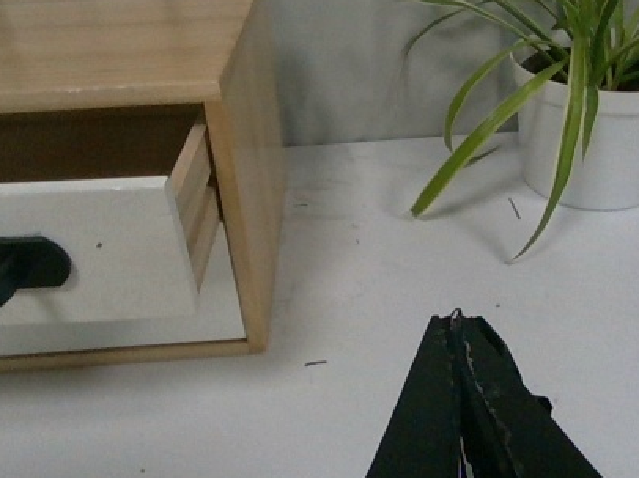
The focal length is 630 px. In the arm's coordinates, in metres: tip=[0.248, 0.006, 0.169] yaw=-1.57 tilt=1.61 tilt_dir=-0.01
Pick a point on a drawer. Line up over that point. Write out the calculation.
Drawer: pixel (107, 246)
Where the gripper would land: below the image
Offset right in the image ~ -0.132 m
Offset up in the image ~ 0.162 m
Image right, in the arm's axes = (cos(yaw), sin(yaw)) = (cos(-1.57), sin(-1.57)) = (0.001, -1.000)
Image up, in the arm's axes = (-sin(yaw), cos(yaw)) = (1.000, 0.001)
Move = offset right * image right + offset up * image up = -0.132 * (0.001, -1.000) + 0.162 * (1.000, 0.001) = (0.162, 0.132) m
Goal = tip + move = (0.248, 0.006) + (0.162, 0.132) = (0.410, 0.138) m
Length of the move = sqrt(0.162**2 + 0.132**2) = 0.209 m
Lined up before moving (within 0.02 m)? 0.209 >= 0.02, so no
